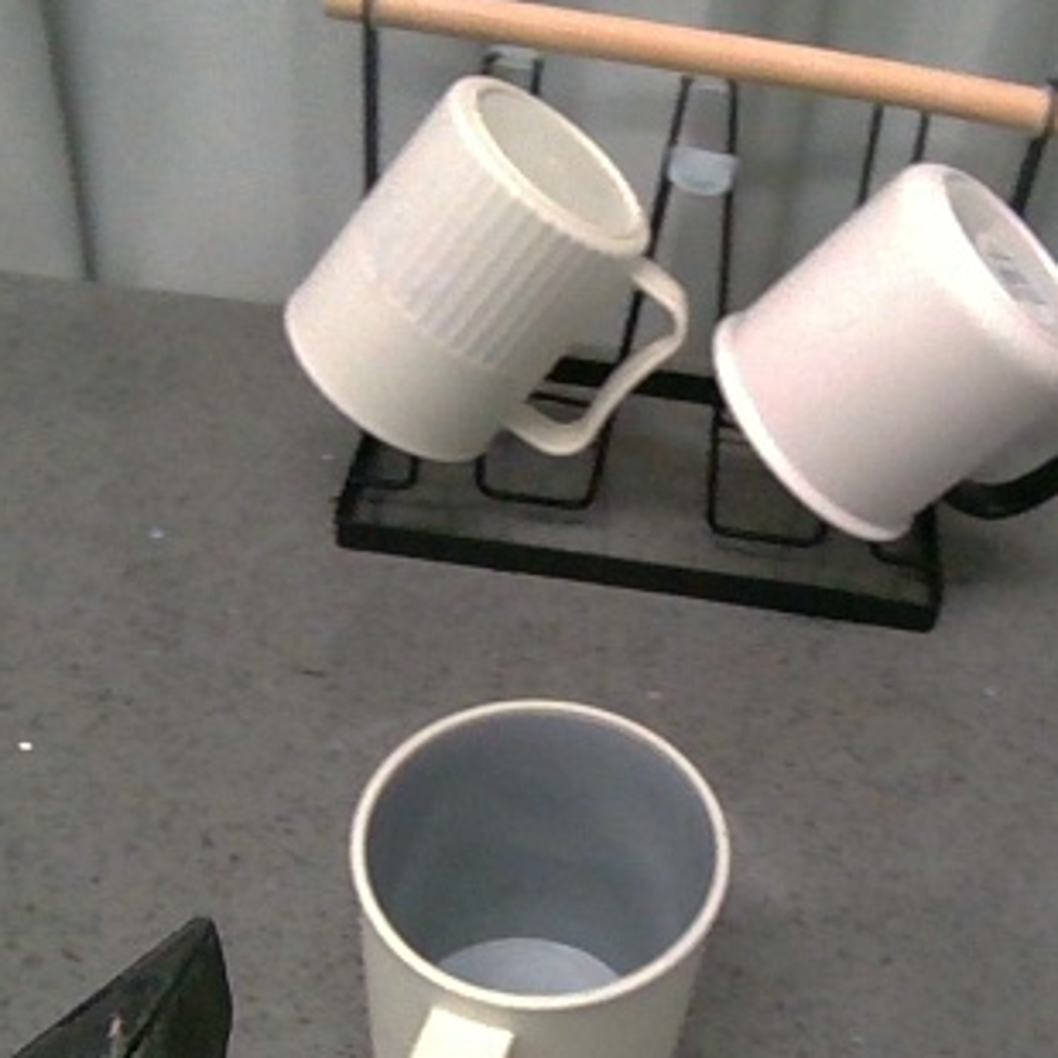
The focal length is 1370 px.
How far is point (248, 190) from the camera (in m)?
0.583
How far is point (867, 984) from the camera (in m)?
0.391
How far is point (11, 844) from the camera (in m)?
0.387
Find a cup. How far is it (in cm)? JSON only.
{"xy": [539, 840], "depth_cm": 35.4}
